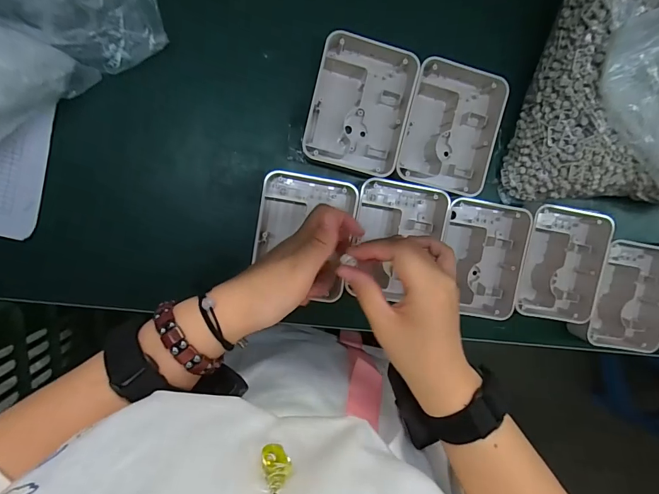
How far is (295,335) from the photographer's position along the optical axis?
0.429m

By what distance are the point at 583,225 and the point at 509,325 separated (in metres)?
0.150

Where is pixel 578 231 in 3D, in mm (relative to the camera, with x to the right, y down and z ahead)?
(299, -18, 455)

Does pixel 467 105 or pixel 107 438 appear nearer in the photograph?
pixel 107 438

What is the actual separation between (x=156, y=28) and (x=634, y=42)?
427 millimetres

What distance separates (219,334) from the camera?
0.253 metres

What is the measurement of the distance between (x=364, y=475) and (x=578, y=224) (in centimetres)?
39.5

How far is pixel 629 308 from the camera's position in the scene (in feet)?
1.625

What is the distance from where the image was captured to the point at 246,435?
0.235 metres

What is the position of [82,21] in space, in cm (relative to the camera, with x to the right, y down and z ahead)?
(-23.8, -21.8, 38.2)

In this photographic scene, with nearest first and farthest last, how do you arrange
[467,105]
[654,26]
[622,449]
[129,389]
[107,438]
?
[107,438]
[129,389]
[654,26]
[467,105]
[622,449]

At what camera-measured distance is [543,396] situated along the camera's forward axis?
1.424m

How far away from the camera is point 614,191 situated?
422mm

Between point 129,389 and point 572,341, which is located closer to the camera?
point 129,389

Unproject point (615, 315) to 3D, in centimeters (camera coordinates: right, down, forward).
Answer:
(34.5, 8.3, 45.6)

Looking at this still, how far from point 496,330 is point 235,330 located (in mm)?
360

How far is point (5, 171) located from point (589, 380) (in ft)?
5.352

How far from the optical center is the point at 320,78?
0.384m

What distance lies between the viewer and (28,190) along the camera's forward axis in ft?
1.350

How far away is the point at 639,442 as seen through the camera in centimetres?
122.2

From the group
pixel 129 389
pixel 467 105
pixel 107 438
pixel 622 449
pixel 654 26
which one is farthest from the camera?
pixel 622 449

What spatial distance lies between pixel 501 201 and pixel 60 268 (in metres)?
0.501
